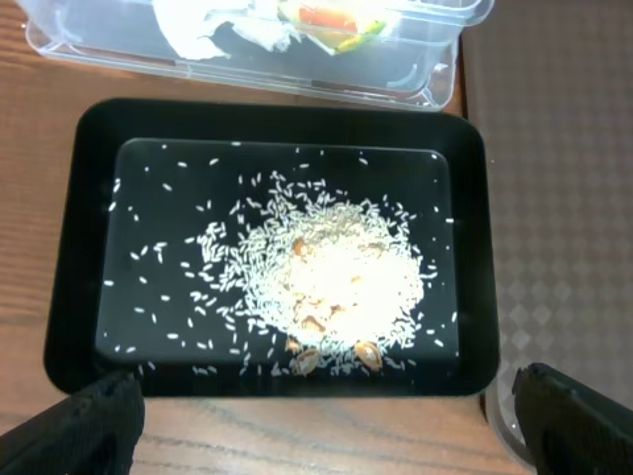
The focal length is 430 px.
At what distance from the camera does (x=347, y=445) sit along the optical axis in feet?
0.93

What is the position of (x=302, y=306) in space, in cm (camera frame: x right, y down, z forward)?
(-0.9, 4.7, 29.4)

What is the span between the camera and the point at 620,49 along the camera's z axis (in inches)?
14.18

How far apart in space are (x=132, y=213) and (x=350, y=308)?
167 mm

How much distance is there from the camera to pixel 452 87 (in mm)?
335

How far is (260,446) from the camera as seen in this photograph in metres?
0.28

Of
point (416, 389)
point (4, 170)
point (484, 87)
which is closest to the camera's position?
point (416, 389)

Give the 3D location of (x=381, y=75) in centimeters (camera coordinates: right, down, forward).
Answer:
(4.9, -12.1, 32.0)

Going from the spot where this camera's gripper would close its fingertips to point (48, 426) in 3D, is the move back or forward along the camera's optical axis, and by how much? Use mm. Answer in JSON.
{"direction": "back", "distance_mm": 25}

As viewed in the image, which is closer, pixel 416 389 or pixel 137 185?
pixel 416 389

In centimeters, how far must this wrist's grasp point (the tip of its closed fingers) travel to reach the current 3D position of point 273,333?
20.1

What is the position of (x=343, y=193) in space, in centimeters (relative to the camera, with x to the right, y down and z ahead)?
(2.0, -3.3, 31.6)

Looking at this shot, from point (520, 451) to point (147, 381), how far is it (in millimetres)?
252

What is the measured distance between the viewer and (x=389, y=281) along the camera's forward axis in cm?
30.3

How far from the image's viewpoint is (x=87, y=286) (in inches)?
11.10

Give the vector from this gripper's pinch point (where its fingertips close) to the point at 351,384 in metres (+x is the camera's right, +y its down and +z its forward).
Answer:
(0.023, 0.065, 0.191)

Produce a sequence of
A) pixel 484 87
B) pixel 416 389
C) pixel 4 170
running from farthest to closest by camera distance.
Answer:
pixel 484 87, pixel 4 170, pixel 416 389

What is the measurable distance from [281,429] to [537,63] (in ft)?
1.14

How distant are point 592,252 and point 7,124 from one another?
0.45 m

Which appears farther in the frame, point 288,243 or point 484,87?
point 484,87

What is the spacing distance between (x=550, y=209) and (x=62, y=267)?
342 mm

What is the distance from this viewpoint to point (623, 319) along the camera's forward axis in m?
0.31

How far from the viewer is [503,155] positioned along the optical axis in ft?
1.09

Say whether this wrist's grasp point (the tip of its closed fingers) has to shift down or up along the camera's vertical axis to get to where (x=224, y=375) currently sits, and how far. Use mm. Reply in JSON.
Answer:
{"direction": "down", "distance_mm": 57}

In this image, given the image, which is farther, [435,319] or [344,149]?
[344,149]

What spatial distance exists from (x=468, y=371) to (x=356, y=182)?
0.504ft

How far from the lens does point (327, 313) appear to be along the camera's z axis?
294mm
